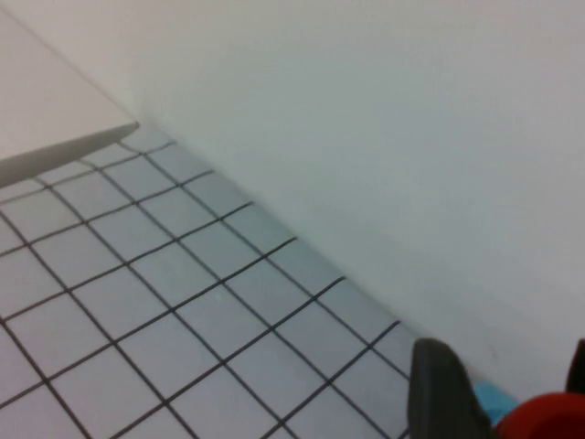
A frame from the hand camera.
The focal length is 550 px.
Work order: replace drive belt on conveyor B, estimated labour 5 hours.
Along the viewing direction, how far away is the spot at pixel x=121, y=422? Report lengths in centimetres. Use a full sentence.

In camera coordinates, the spot at pixel x=121, y=422 has a depth of 28.1 cm.

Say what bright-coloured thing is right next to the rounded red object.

A light blue object is next to the rounded red object.

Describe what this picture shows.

A pale surface with a dark grid of lines runs along a plain whitish wall, with a pale flat-sided object at the upper left and black gripper parts, a rounded red object and a bit of blue at the lower right.

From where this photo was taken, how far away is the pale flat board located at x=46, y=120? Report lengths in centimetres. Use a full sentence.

In camera coordinates, the pale flat board located at x=46, y=120 has a depth of 47.8 cm.

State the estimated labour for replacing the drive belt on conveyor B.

The estimated labour is 5 hours.

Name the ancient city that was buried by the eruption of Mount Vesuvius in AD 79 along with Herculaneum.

Pompeii

